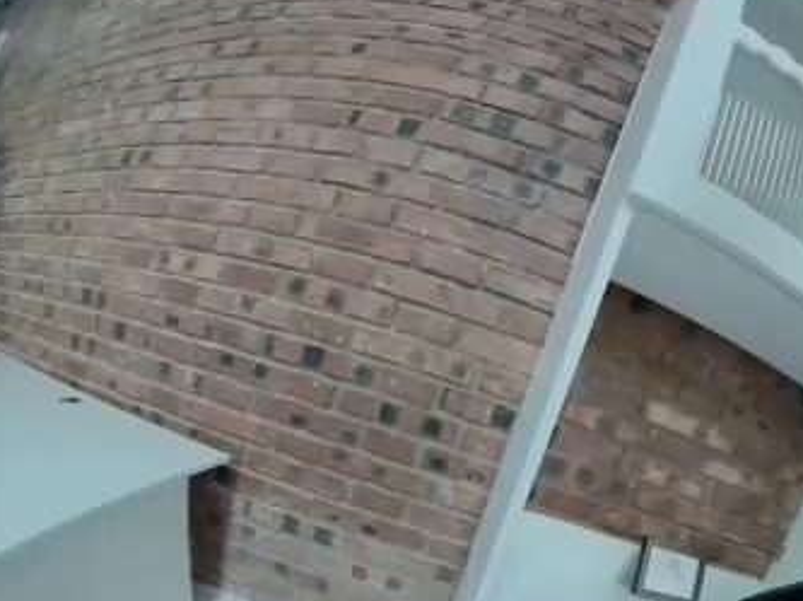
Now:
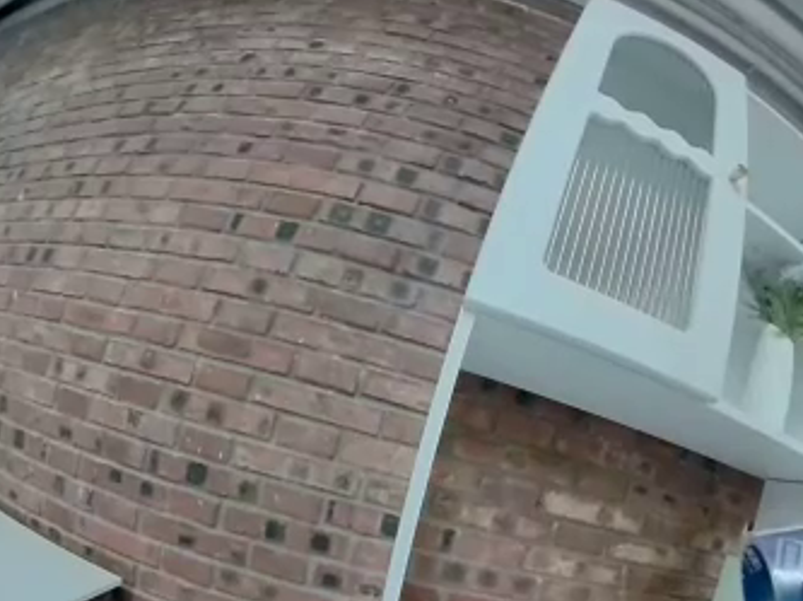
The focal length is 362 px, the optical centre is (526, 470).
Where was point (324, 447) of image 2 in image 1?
[443, 336]
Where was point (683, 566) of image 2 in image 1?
[765, 493]
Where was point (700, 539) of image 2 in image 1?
[785, 470]
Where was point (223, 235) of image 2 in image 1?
[340, 130]
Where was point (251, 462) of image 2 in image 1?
[370, 347]
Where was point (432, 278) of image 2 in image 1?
[556, 181]
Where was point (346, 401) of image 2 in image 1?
[467, 294]
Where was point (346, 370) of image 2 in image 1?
[468, 264]
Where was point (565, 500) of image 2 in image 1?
[666, 411]
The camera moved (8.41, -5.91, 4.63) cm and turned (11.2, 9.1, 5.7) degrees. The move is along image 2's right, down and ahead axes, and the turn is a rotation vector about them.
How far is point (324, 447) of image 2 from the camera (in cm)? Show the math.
Same point in image 1: (443, 336)
Lens distortion: too large to triangulate
Depth ≈ 59.2 cm
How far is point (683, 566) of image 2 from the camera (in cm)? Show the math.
Same point in image 1: (765, 493)
Lens distortion: too large to triangulate
Depth ≈ 80.4 cm
